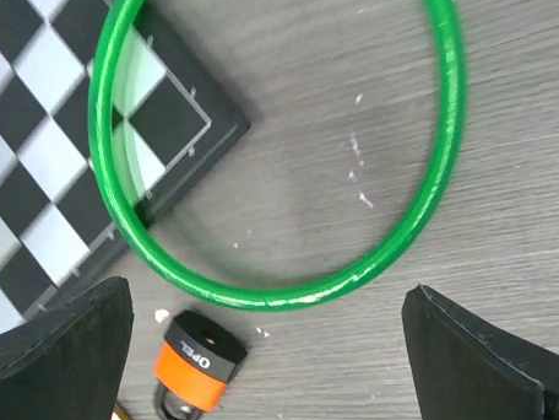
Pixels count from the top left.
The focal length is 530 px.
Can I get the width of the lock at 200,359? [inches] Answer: Maybe 1.6 inches.
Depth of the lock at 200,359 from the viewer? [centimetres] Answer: Around 28.9 centimetres.
